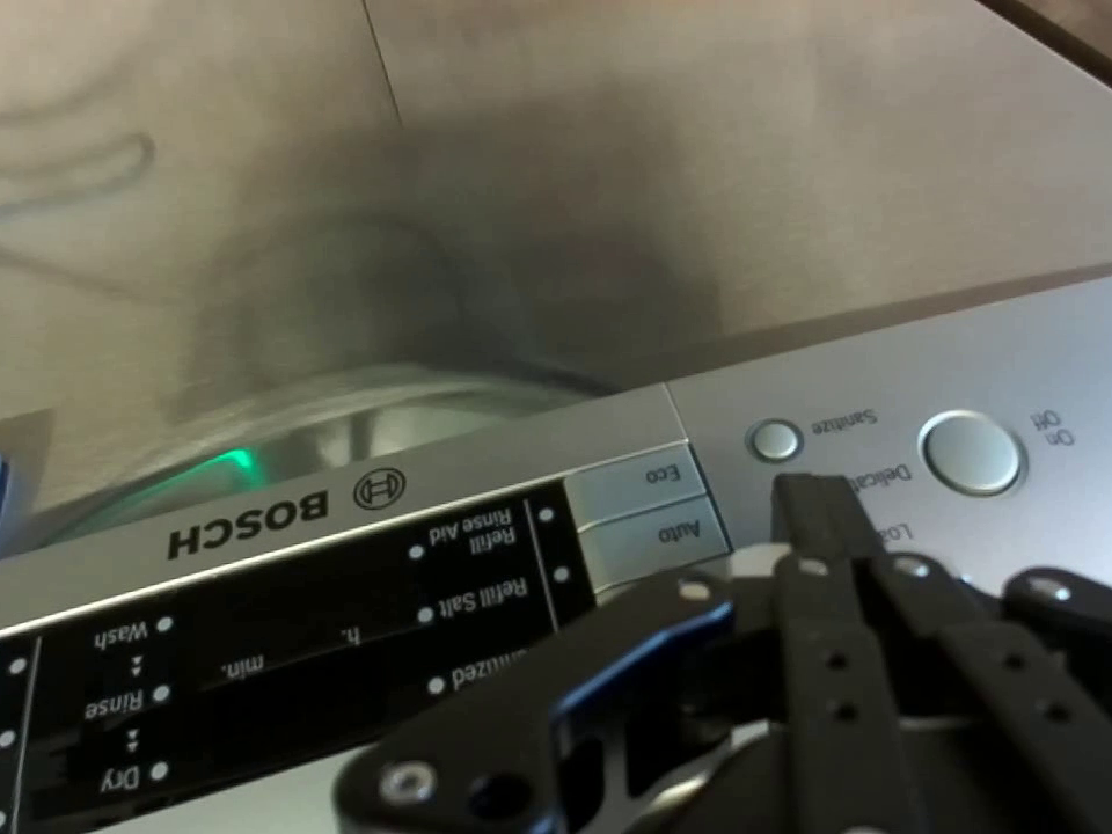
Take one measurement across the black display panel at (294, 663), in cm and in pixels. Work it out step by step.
True span ≈ 11.0 cm
Opposite edges: (27, 741), (587, 578)
Apparent span = sqrt((587 - 27)^2 + (741 - 578)^2) = 583 px
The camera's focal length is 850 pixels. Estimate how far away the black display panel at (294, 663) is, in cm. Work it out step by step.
Depth = focal length * true span / apparent span = 850 * 11.0 / 583 = 16.0 cm
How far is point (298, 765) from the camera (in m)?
0.16
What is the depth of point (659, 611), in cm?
11.4
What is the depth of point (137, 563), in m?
0.18
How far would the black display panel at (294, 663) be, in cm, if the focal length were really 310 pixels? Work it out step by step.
Depth = focal length * true span / apparent span = 310 * 11.0 / 583 = 5.8 cm
